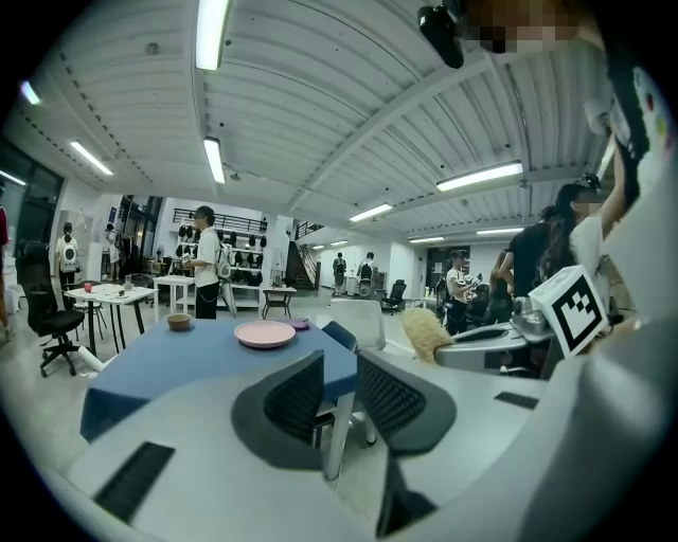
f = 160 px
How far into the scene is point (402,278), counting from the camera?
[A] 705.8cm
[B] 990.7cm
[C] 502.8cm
C
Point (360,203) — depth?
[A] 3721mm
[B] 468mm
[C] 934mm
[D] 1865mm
A
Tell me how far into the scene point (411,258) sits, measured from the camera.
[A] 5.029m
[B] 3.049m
A
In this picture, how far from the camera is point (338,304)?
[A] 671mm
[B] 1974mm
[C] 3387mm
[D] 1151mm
D
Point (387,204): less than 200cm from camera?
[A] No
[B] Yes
A
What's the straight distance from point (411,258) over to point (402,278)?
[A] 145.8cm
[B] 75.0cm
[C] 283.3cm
B
